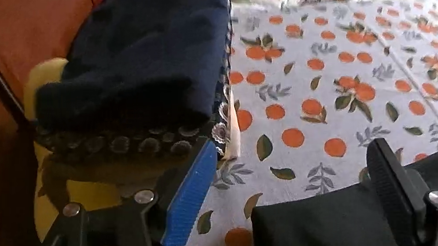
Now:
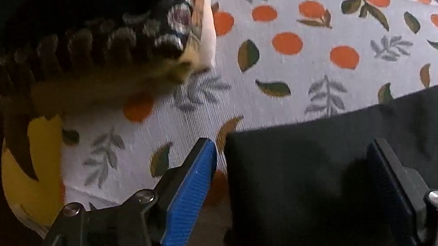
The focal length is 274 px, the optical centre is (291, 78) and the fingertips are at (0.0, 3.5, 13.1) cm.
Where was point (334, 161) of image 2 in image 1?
[328, 225]
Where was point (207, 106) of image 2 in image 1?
[236, 186]
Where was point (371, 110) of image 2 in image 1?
[352, 190]
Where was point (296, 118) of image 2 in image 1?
[299, 195]
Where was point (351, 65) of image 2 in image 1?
[339, 154]
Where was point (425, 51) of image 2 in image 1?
[400, 137]
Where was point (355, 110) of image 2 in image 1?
[341, 188]
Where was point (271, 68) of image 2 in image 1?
[281, 158]
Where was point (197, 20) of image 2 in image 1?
[228, 126]
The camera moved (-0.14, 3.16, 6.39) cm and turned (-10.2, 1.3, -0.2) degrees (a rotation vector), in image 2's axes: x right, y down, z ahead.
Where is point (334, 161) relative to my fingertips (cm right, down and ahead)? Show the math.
Match in image 1: (328, 225)
Lens distortion: too large to triangulate
Depth ≈ 12.1 cm
Right of the camera ≈ 2.0 cm
Down from the camera ≈ 3.8 cm
From the fingertips = (right, down, depth) − fingertips = (2.0, 3.8, 12.1) − (0.0, 3.5, 13.1) = (2.0, 0.3, -1.0) cm
Between the fingers? maybe
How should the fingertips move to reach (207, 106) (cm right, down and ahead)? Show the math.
Match in image 1: (236, 186)
Lens distortion: too large to triangulate
Depth ≈ 14.5 cm
Right of the camera ≈ -4.6 cm
Down from the camera ≈ 1.6 cm
From the fingertips = (right, down, depth) − fingertips = (-4.6, 1.6, 14.5) − (0.0, 3.5, 13.1) = (-4.6, -1.9, 1.4) cm
Between the fingers? no
